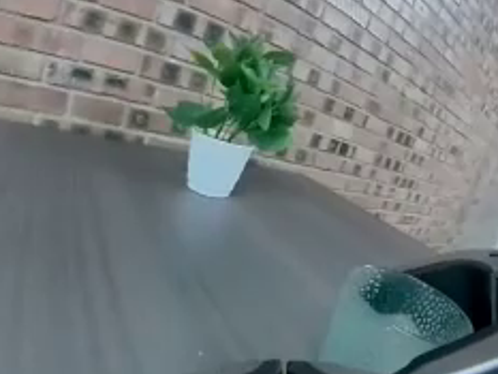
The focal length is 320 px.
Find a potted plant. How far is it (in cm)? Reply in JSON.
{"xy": [253, 78], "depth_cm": 45.7}
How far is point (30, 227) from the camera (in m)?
0.26
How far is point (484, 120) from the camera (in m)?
1.71
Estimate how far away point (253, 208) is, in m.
0.54
